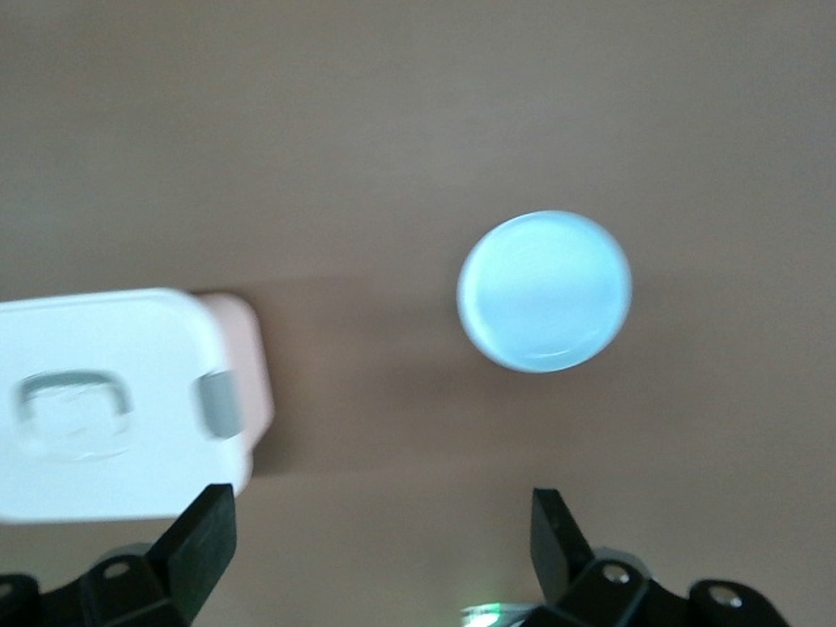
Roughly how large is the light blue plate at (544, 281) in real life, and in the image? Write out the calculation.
True size ~ 19.2 cm
Opposite edges: (457, 291), (630, 291)
Size in the image = 630 - 457 = 173 px
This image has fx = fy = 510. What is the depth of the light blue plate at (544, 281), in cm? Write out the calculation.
Depth = focal length * true size / size in the image = 510 * 19.2 / 173 = 56.6 cm
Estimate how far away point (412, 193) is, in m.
0.577
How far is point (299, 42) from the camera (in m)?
0.554
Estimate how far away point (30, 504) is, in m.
0.538
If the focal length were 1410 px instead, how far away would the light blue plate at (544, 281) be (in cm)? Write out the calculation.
Depth = focal length * true size / size in the image = 1410 * 19.2 / 173 = 156.5 cm
